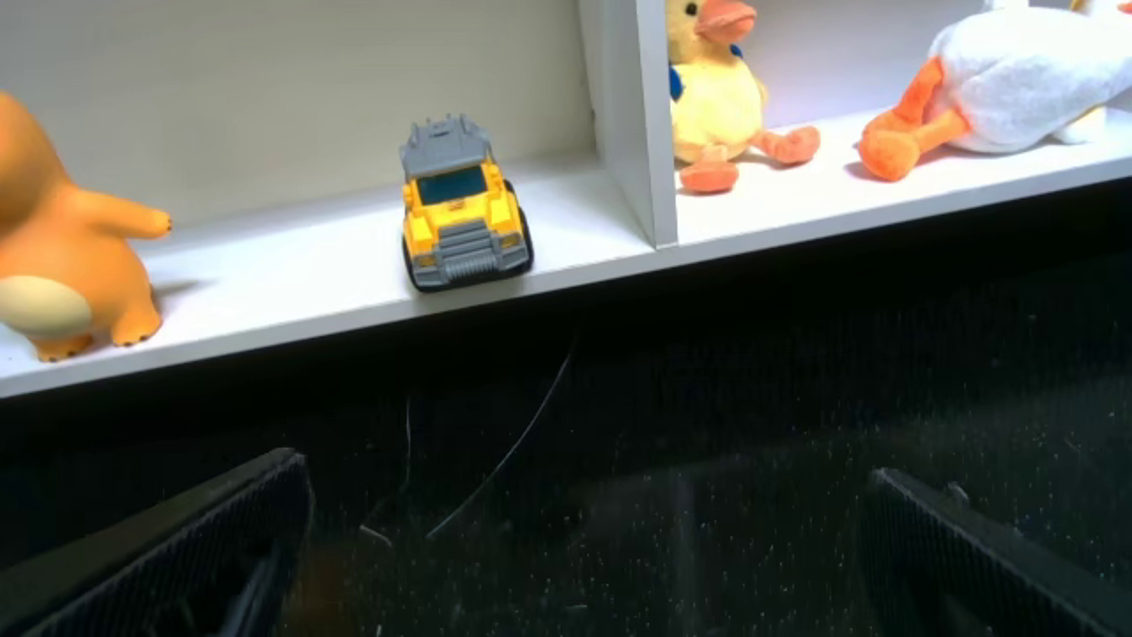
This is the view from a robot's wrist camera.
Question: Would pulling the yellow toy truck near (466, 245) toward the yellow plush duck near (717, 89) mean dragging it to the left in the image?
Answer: No.

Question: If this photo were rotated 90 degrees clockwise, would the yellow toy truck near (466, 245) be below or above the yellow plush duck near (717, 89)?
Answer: Above.

